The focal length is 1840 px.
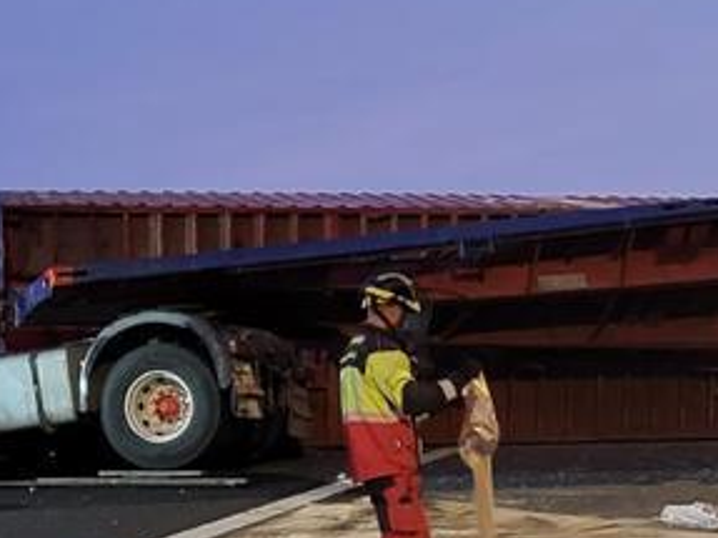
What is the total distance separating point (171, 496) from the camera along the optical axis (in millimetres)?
15061

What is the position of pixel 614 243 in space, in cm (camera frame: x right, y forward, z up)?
(230, 1652, 23)

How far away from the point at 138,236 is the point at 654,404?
540 centimetres

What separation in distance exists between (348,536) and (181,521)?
1631mm

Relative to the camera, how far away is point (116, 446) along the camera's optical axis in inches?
654

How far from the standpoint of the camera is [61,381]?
1676 centimetres

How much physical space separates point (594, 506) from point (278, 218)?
6.14 m

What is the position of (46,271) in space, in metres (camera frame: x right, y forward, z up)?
(-2.81, 17.24, -0.04)

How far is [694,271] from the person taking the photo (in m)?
16.3

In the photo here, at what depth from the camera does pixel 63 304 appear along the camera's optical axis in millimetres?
17106

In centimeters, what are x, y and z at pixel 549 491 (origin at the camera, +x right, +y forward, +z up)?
(152, 1463, -178)

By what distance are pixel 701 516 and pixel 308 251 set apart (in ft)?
18.3

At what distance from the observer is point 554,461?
16.9 metres

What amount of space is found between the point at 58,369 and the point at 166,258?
54.3 inches

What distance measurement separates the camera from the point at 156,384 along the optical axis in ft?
54.5

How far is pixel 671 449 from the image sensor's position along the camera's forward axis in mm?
17528

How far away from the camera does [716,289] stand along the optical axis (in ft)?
54.9

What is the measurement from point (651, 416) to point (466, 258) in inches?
110
